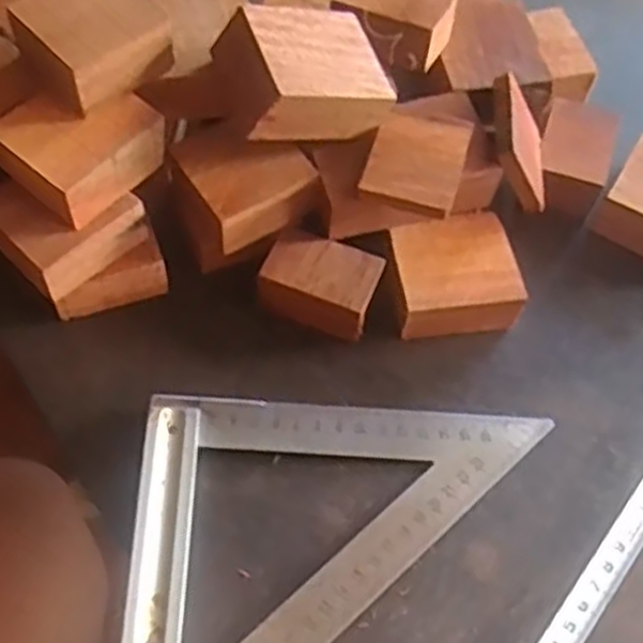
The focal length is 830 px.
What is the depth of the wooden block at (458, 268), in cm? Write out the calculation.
Edge pixels: (396, 299), (524, 283)
Real size ~ 6.5 cm
Apparent size = sqrt((524 - 396)**2 + (299 - 283)**2) = 129 px
Distance = focal length * real size / apparent size = 830 * 6.5 / 129 = 41.8 cm
